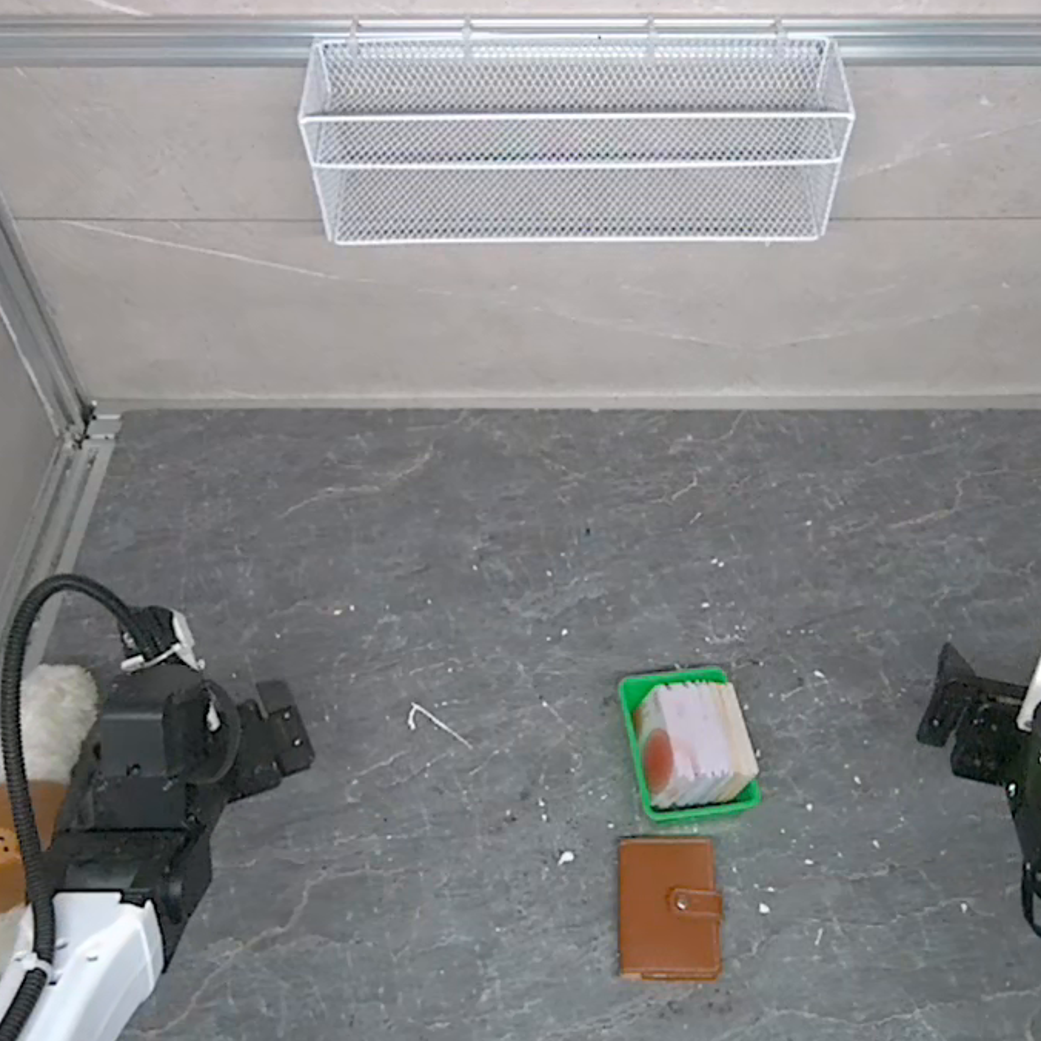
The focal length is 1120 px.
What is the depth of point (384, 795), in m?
0.943
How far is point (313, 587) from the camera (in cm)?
108.3
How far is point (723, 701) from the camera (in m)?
0.944
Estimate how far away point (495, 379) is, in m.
1.242
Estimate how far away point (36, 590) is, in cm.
64.1
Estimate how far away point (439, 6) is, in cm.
92.8
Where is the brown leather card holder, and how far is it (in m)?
(669, 904), 0.864 m
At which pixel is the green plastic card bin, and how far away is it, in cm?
(632, 689), 97.6 cm
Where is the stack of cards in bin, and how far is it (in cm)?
(695, 738), 92.2 cm
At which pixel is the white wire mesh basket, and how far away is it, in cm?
(385, 160), 95.5 cm
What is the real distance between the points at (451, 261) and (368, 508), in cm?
26.4
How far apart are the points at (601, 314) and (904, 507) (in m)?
0.370
